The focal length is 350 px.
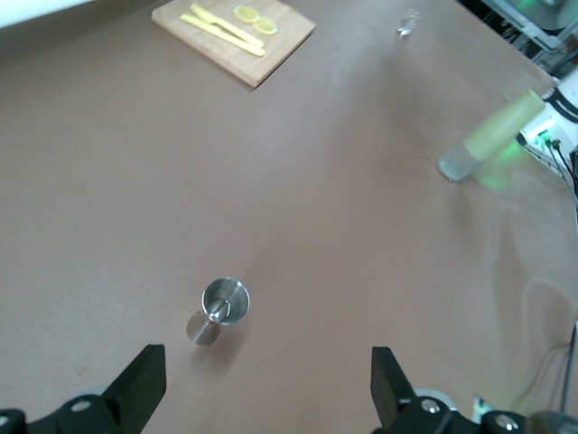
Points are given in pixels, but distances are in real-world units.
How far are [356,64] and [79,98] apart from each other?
25.68 inches

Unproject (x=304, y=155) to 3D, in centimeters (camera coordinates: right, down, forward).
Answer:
(2.4, -12.2, 65.9)

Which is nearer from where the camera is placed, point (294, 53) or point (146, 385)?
point (146, 385)

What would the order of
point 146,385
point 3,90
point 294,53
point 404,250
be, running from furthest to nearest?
point 294,53 > point 404,250 > point 3,90 > point 146,385

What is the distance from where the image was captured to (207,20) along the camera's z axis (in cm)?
70.1

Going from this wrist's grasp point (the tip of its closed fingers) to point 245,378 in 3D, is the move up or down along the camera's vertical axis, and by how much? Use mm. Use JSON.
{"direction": "down", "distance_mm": 130}

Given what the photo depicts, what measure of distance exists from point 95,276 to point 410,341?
46.1 centimetres

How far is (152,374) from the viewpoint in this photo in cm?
13.6

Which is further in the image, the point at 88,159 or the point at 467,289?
the point at 467,289

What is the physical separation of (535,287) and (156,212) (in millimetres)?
777

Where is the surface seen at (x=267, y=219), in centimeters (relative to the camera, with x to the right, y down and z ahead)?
(-3.9, -0.3, 55.5)

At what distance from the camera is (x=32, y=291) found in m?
0.381

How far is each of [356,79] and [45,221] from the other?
0.729 metres

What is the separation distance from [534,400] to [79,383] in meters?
0.688

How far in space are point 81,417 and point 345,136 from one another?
698 millimetres

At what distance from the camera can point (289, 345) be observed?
469 millimetres

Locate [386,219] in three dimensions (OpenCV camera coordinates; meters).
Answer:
(0.180, -0.003, 0.666)

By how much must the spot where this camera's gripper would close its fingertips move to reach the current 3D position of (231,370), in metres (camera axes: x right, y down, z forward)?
(-0.063, 0.120, 0.261)

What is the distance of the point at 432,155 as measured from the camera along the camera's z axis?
0.836 metres

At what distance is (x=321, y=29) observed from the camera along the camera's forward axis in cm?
91.6

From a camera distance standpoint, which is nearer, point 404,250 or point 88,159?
point 88,159

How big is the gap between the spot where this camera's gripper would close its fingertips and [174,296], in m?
0.310

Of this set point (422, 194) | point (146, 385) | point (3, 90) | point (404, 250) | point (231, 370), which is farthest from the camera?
point (422, 194)

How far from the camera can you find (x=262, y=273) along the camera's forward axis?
505 millimetres

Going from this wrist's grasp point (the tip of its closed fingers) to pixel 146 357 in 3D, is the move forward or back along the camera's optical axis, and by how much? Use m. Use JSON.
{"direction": "back", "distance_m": 0.029}

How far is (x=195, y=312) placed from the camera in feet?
1.446

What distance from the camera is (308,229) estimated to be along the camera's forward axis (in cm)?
57.9
